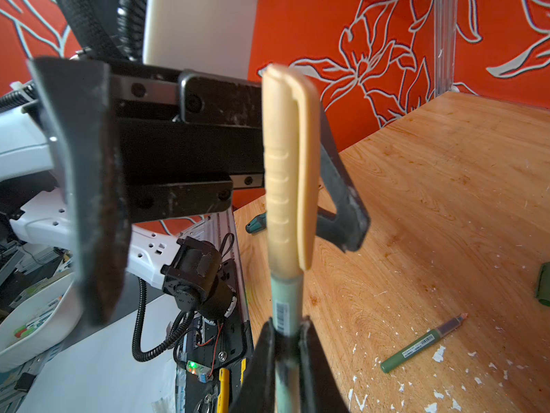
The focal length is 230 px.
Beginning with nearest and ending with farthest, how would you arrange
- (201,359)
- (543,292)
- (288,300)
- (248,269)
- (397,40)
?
(288,300) < (543,292) < (201,359) < (248,269) < (397,40)

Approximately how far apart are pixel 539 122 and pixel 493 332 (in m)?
0.44

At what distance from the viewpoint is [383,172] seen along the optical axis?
1.730 feet

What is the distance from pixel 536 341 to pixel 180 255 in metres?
0.45

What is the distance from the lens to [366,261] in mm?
393

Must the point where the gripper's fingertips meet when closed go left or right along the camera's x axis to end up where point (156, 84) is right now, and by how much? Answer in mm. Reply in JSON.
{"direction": "left", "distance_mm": 54}

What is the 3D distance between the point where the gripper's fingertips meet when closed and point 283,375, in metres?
0.01

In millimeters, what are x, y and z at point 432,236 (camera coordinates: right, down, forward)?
(263, 47, 370)

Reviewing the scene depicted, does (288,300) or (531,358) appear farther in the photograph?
(531,358)

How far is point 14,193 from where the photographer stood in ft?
1.00

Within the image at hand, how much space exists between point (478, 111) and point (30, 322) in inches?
50.11

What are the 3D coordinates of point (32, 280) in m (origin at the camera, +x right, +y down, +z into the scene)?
(-0.940, 0.269, 0.964)

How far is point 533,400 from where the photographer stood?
0.22m

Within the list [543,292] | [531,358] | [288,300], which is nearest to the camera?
[288,300]

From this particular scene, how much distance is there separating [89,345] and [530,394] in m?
0.75

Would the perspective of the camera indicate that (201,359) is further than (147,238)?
Yes

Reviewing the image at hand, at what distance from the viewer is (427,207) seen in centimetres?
41.2

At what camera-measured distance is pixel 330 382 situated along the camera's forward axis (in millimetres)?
65

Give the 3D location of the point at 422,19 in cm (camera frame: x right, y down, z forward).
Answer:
(38.4, -45.1, 56.5)

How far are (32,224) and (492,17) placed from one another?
91.7 cm

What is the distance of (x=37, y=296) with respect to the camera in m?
0.69

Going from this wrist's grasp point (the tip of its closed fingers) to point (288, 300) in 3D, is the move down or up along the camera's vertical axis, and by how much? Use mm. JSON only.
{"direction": "up", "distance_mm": 19}

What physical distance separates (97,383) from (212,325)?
10.05 inches

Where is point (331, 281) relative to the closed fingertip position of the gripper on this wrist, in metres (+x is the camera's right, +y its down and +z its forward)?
(0.092, 0.071, 0.301)

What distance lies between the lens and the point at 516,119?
0.46m

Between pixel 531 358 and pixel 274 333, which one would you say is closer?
pixel 274 333

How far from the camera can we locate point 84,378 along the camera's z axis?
489 millimetres
